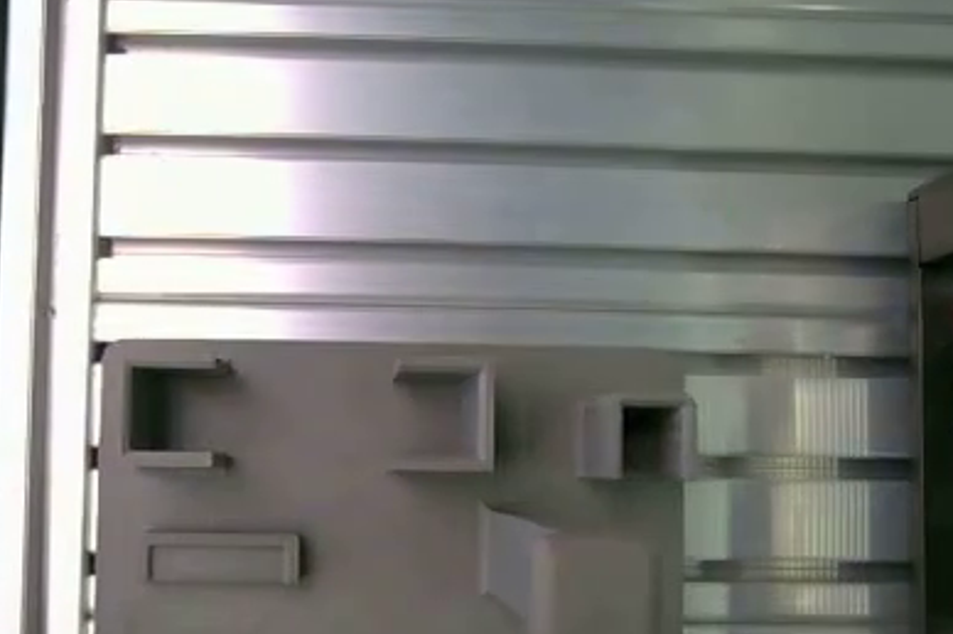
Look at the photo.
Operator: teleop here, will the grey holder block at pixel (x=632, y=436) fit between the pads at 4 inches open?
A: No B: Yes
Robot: B
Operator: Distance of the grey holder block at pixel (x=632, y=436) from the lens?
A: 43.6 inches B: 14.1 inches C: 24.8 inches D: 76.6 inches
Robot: B
